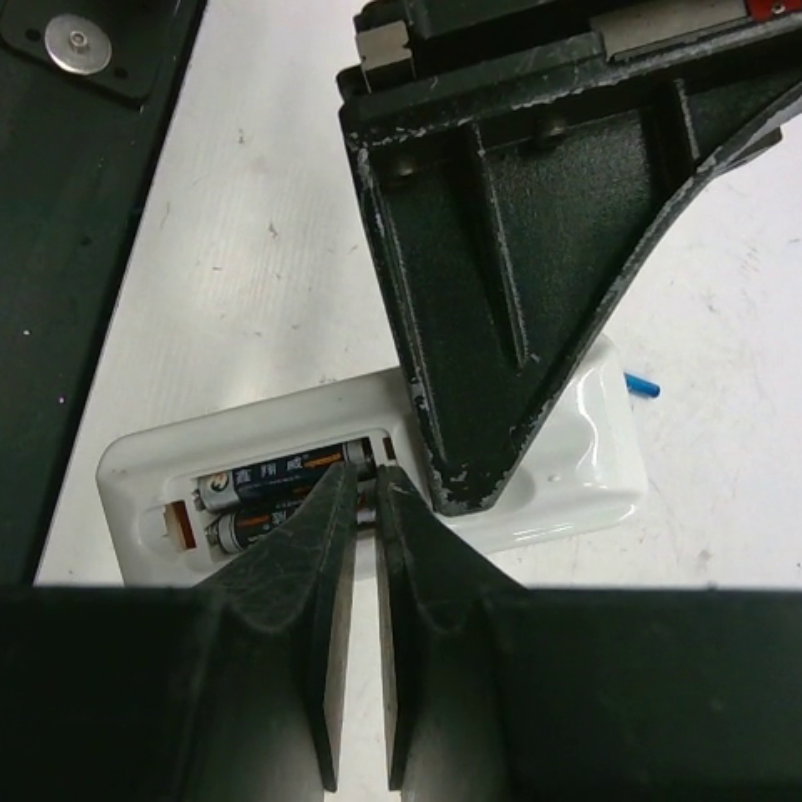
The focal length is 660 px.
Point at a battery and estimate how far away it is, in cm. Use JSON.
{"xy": [284, 475], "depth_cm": 15.5}
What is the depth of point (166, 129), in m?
0.34
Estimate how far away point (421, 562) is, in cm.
8.8
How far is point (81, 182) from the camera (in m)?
0.32
